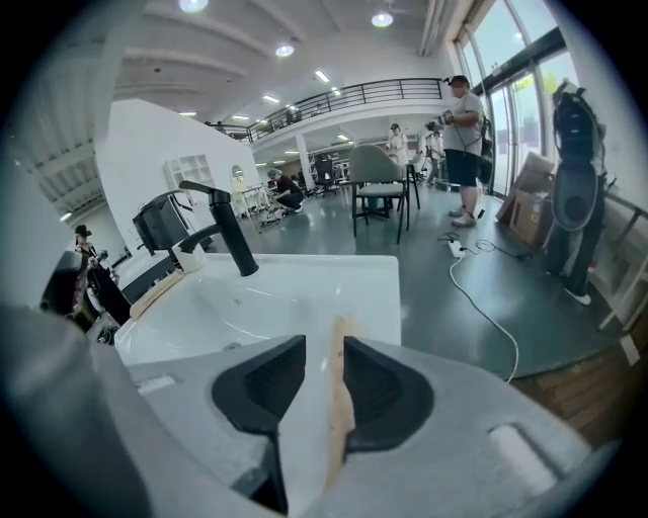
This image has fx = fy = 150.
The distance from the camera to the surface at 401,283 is 86.8 centimeters.
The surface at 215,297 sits 31.3 centimeters from the camera.
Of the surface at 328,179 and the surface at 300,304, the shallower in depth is the surface at 300,304.
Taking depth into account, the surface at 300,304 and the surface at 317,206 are 309.5 centimeters apart.
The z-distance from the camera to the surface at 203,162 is 263.0 centimeters.
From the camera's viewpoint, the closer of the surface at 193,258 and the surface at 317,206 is the surface at 193,258.
